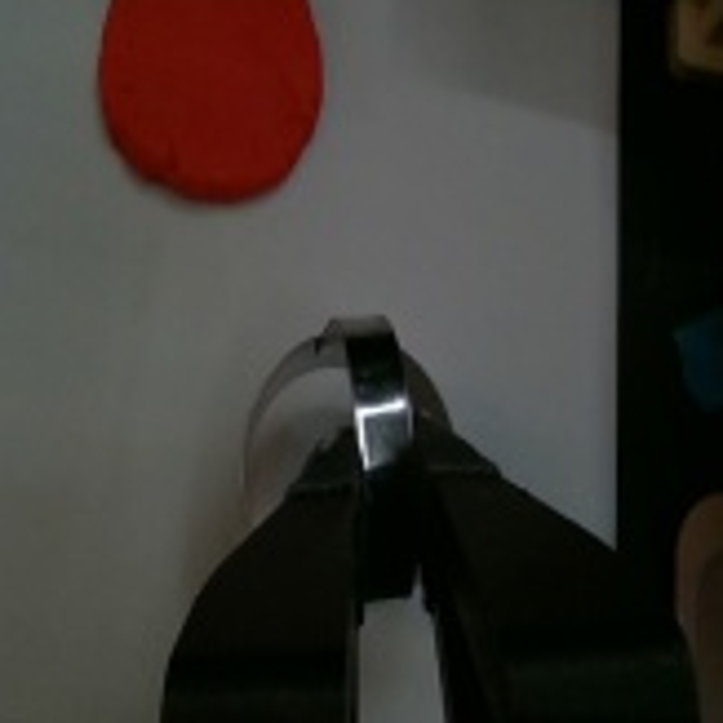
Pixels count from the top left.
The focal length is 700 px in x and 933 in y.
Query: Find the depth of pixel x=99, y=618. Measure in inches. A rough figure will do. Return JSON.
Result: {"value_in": 8}
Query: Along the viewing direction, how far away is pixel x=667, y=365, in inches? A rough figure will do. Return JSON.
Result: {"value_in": 9}
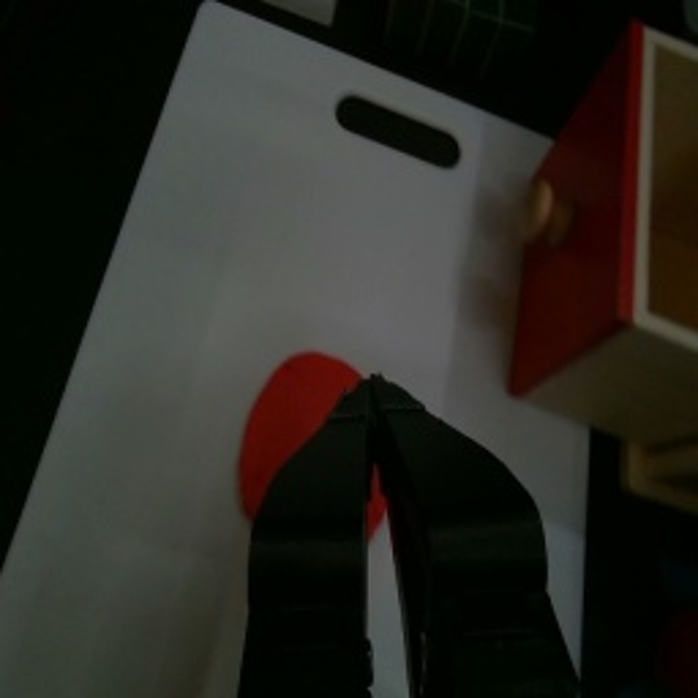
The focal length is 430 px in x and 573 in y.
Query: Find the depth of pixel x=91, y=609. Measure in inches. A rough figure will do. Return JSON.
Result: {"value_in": 7}
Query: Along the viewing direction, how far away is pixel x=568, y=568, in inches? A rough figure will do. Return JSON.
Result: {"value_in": 9}
